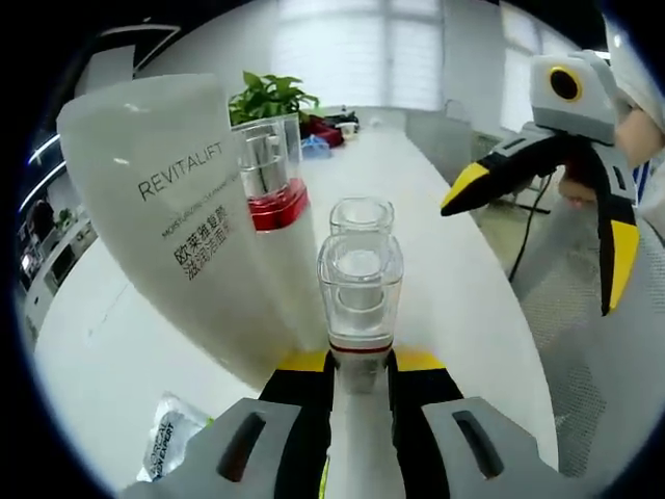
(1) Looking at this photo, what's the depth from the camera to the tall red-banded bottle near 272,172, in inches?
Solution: Somewhere near 3.5 inches.
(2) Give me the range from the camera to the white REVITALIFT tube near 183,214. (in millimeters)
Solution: Approximately 39 millimeters.
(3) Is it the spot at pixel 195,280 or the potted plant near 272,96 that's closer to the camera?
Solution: The spot at pixel 195,280, I think.
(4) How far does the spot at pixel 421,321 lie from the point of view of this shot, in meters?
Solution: About 0.190 meters.
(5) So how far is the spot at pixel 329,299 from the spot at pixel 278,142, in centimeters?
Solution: They're about 7.1 centimeters apart.
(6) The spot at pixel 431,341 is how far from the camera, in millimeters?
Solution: 173 millimeters.
